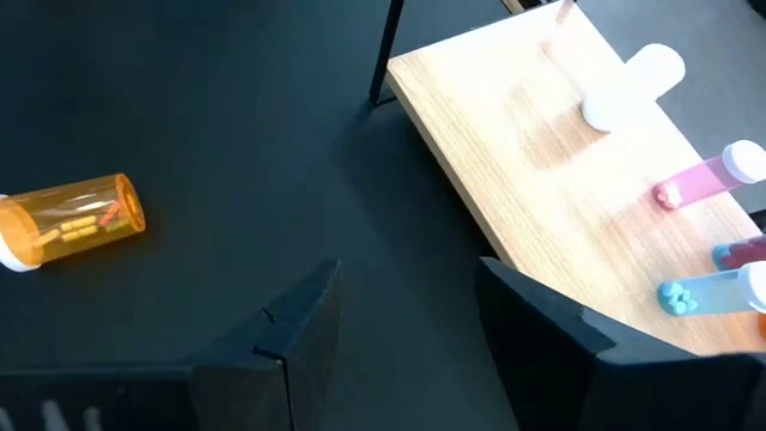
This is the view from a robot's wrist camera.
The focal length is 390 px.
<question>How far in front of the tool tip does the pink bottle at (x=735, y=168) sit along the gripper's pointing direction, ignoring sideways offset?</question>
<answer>13.2 centimetres along the approach axis.</answer>
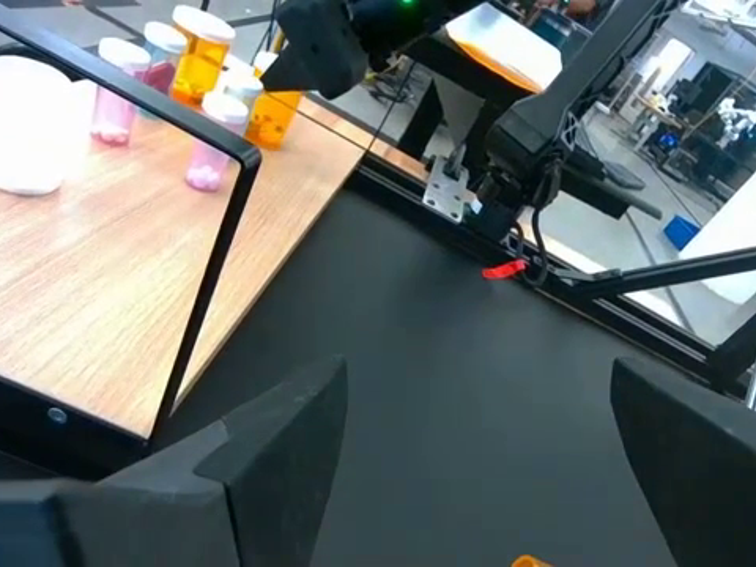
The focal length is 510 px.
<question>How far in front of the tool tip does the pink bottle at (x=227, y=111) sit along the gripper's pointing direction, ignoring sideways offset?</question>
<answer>23.7 centimetres along the approach axis.</answer>
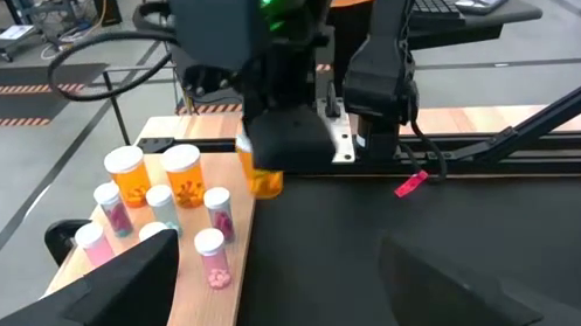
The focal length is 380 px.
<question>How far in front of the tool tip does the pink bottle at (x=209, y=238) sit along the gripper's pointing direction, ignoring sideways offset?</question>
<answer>20.3 centimetres along the approach axis.</answer>
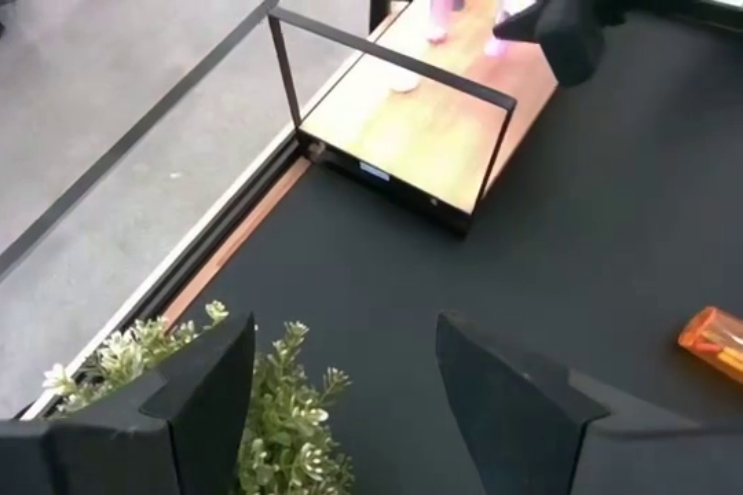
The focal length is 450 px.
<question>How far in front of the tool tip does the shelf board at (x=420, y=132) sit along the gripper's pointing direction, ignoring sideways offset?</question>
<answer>36.4 centimetres along the approach axis.</answer>
